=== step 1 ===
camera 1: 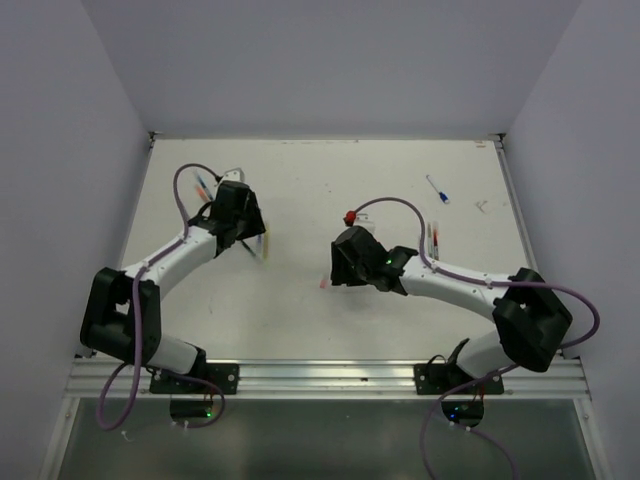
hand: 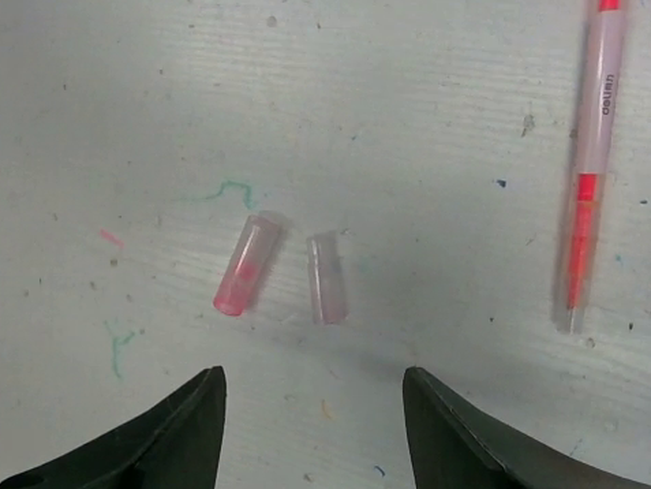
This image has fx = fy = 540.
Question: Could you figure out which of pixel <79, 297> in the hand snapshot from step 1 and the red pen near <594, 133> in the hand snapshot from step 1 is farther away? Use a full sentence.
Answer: Of pixel <79, 297> in the hand snapshot from step 1 and the red pen near <594, 133> in the hand snapshot from step 1, the more distant from the viewpoint is pixel <79, 297> in the hand snapshot from step 1.

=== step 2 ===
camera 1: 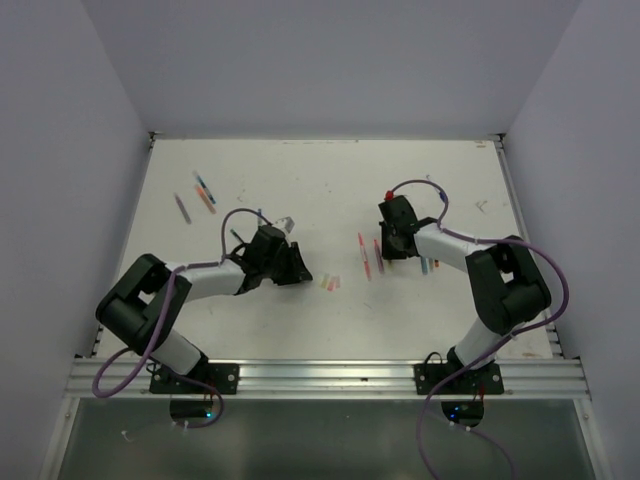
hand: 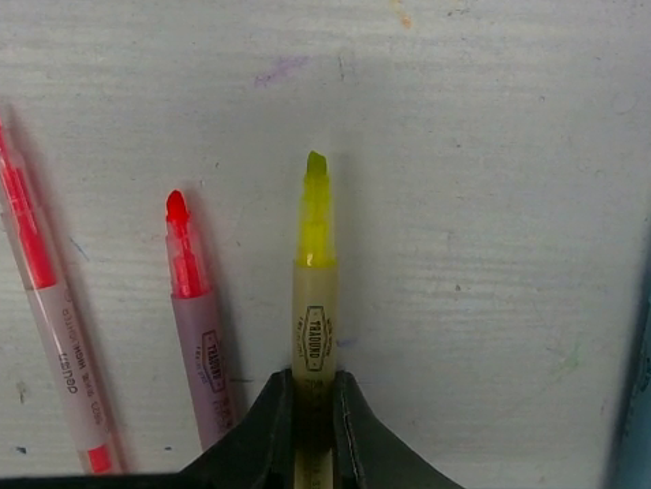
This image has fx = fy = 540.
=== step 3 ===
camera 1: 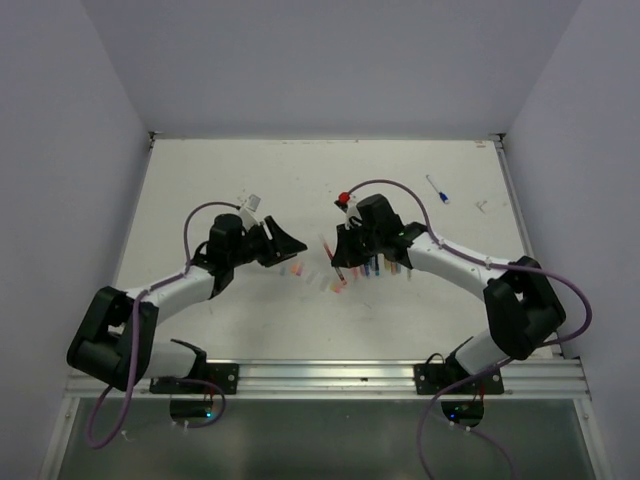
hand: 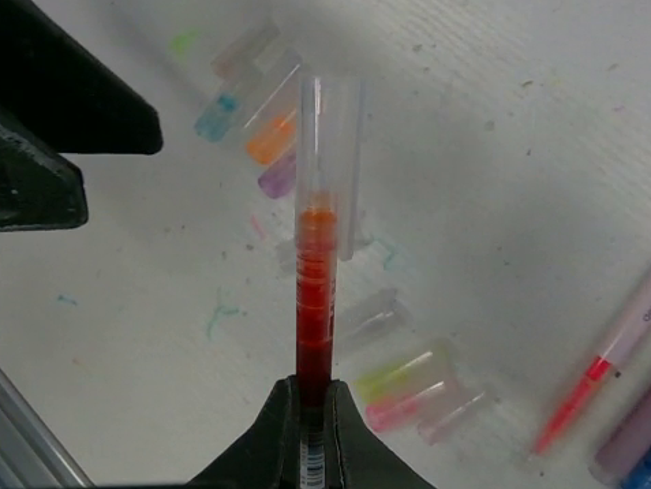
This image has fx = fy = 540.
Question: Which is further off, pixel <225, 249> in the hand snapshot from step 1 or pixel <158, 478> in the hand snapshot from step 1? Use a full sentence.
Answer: Of pixel <225, 249> in the hand snapshot from step 1 and pixel <158, 478> in the hand snapshot from step 1, the camera is farther from pixel <225, 249> in the hand snapshot from step 1.

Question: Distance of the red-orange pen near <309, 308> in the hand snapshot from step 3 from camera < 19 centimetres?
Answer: Yes

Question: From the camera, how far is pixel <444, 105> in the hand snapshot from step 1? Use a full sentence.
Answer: Pixel <444, 105> in the hand snapshot from step 1 is at a depth of 18.7 centimetres.

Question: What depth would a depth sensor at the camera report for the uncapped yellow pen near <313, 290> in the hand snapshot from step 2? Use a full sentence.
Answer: The camera is separated from the uncapped yellow pen near <313, 290> in the hand snapshot from step 2 by 12.6 centimetres.

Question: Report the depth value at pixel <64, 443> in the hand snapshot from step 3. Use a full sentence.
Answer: The estimated depth of pixel <64, 443> in the hand snapshot from step 3 from the camera is 31.8 centimetres.

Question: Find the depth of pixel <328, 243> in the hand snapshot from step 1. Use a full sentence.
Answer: The distance between the lens and pixel <328, 243> in the hand snapshot from step 1 is 20.3 centimetres.

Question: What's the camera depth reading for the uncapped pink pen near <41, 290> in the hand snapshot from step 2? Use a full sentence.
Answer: The z-distance from the camera to the uncapped pink pen near <41, 290> in the hand snapshot from step 2 is 13.5 centimetres.

